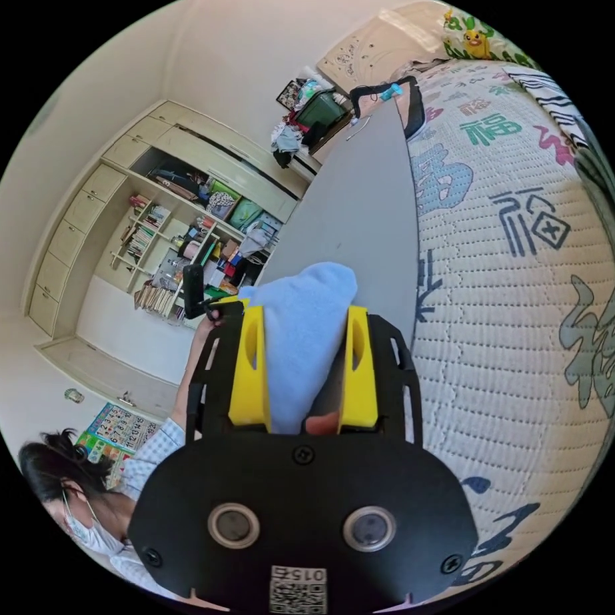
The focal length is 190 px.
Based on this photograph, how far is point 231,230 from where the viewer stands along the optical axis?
2093mm

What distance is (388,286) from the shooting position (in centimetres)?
17.0

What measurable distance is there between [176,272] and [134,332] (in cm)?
101.9

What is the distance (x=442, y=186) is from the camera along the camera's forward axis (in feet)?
0.501

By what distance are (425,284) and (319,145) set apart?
1.980 metres

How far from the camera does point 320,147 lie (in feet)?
4.624

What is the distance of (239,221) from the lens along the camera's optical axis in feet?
7.237

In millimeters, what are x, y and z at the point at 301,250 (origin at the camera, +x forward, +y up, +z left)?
(382, 118, 12)

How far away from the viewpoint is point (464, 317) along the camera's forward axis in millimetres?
108

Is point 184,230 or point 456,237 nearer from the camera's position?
point 456,237

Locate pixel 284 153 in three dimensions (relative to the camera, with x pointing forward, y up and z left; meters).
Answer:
(1.595, 1.618, 0.237)

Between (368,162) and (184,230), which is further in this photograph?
(184,230)

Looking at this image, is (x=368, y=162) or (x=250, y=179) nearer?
(x=368, y=162)

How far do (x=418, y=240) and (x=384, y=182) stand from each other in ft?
0.516

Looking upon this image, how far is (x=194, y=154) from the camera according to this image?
1.677 m

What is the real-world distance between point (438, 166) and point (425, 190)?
0.160 feet

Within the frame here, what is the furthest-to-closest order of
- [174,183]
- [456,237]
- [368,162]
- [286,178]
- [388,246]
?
[286,178], [174,183], [368,162], [388,246], [456,237]

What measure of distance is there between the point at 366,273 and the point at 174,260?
2326 mm

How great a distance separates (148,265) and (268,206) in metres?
1.773

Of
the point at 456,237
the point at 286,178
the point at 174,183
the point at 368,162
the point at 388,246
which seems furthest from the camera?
the point at 286,178

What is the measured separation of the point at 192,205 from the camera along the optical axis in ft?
5.894

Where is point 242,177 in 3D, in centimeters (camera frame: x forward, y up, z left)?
(207.1, 172.0, 84.6)

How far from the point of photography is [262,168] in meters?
2.161
